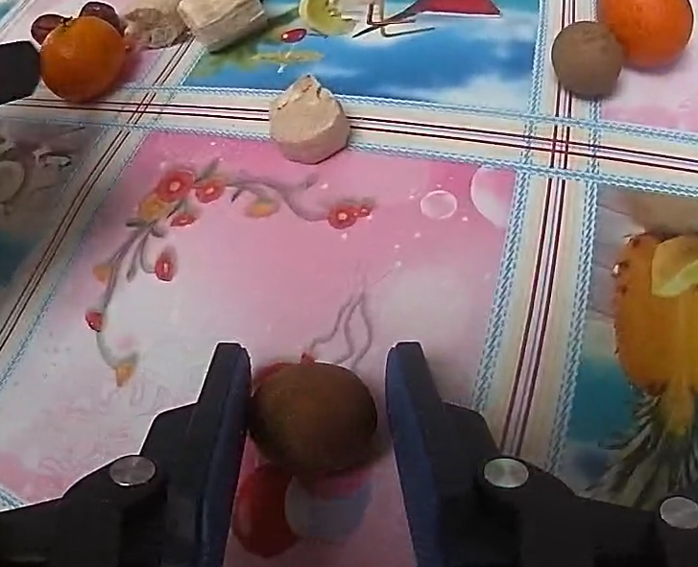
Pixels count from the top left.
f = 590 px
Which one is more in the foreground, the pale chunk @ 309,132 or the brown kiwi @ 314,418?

brown kiwi

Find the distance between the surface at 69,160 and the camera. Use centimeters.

19.2

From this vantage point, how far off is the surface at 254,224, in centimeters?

16.2

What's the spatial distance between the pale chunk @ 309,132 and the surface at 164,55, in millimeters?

96

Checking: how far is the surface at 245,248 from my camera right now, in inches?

6.2

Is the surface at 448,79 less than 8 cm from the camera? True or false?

false

